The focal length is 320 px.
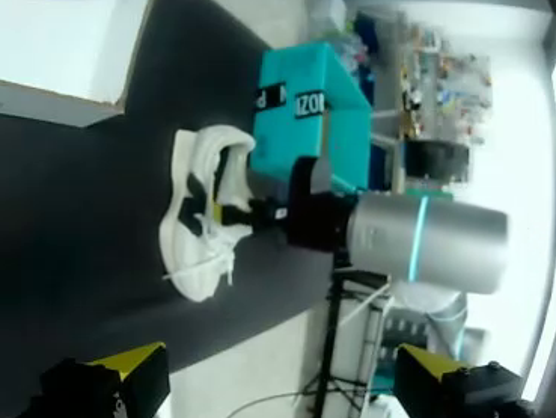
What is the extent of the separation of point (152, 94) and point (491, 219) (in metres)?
0.480

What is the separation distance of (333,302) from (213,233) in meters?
3.209

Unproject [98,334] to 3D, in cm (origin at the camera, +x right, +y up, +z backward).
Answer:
(-25.7, -17.3, -37.6)

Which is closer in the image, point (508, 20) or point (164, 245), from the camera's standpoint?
point (164, 245)

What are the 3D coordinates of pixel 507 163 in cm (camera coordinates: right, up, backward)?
(235.4, 50.9, -265.1)

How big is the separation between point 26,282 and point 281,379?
107.74 inches

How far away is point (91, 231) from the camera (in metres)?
0.370

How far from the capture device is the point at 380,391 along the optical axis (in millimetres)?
2640

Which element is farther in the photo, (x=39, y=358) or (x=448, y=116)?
(x=448, y=116)

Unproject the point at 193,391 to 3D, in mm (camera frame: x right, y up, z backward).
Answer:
(-502, -1055, -1593)

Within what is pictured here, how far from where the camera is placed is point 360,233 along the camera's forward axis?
1.093 ft

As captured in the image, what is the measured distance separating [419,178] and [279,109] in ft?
8.070

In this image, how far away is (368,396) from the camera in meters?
2.676

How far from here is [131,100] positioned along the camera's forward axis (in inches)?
16.02

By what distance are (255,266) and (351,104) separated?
57.7 cm

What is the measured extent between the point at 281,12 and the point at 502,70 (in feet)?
8.359

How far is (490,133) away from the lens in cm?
274.7

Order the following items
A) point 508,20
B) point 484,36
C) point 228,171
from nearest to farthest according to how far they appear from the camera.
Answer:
point 228,171 → point 508,20 → point 484,36

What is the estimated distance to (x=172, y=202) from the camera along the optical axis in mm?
484

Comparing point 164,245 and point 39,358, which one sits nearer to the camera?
point 39,358

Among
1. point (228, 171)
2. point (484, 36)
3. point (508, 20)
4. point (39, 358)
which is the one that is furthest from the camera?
point (484, 36)

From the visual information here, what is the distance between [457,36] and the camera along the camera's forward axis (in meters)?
2.916

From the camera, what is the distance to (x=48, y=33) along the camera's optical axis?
272 mm
